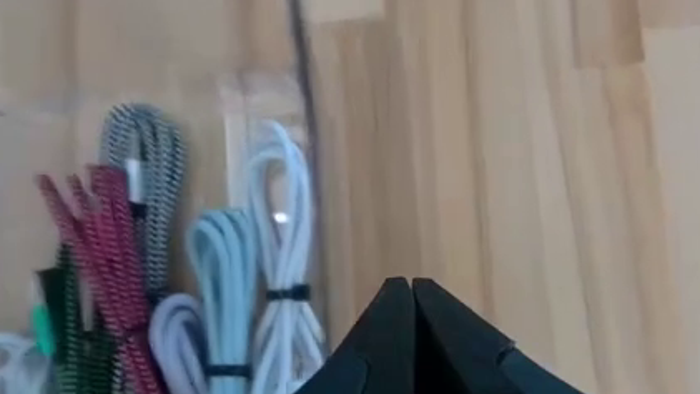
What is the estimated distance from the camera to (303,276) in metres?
0.209

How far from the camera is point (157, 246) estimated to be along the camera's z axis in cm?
21.1

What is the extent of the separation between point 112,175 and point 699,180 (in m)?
0.220

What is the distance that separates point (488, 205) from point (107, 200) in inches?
5.68

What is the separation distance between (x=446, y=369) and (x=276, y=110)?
0.162 m

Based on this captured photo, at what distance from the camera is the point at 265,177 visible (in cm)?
21.6

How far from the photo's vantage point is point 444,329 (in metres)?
0.080

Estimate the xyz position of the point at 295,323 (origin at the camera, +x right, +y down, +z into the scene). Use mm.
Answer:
(-20, 47, 202)

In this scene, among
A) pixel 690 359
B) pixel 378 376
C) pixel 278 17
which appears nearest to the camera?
pixel 378 376

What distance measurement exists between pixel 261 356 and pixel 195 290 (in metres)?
0.041

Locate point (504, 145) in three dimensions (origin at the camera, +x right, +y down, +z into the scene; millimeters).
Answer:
(59, -19, 205)

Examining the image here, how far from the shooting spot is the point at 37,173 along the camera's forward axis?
23.0cm

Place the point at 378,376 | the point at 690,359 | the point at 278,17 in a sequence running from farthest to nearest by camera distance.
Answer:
the point at 278,17
the point at 690,359
the point at 378,376

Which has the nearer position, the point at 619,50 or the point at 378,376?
the point at 378,376

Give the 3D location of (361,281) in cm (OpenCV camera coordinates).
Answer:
(0.4, 3.3, 20.8)

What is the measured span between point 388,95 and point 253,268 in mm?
84

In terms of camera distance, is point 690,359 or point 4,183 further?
point 4,183

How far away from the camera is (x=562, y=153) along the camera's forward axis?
0.202m

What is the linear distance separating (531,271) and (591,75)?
0.077 metres

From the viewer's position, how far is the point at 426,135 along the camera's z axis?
0.209 m

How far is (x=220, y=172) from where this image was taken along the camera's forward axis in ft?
0.719

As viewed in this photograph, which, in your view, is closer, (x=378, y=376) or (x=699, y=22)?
(x=378, y=376)

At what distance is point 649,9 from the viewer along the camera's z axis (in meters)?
0.203
